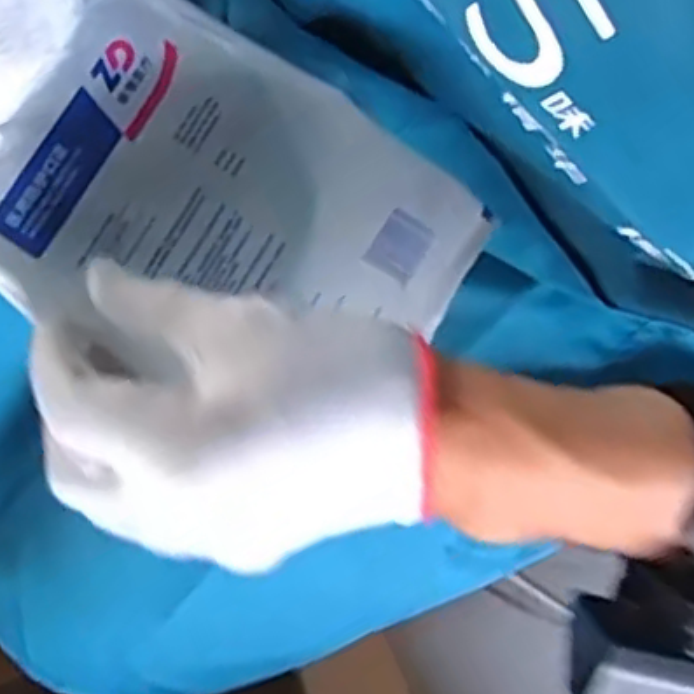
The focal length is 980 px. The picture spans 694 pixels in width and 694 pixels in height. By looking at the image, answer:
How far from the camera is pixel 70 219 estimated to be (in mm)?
343

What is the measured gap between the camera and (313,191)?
14.47 inches

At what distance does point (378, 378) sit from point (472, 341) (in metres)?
0.17

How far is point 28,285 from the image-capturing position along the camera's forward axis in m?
0.33

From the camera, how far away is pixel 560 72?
282mm

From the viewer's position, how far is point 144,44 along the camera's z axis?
346mm

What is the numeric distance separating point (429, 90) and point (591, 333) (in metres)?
0.14

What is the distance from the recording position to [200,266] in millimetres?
359

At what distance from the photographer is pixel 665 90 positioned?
262mm

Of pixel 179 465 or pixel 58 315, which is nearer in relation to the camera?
pixel 179 465

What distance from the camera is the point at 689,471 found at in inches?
12.36

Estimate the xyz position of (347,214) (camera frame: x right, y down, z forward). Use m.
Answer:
(-0.001, -0.051, 0.373)

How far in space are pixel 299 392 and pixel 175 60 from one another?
5.51 inches

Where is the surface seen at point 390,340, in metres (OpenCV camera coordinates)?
(0.012, -0.003, 0.309)

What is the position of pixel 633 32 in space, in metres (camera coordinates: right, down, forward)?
(0.074, -0.083, 0.258)

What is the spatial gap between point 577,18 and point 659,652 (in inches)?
7.31

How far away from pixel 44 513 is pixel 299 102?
0.873 ft

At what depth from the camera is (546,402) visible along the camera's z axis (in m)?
0.31

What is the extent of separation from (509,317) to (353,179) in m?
0.13
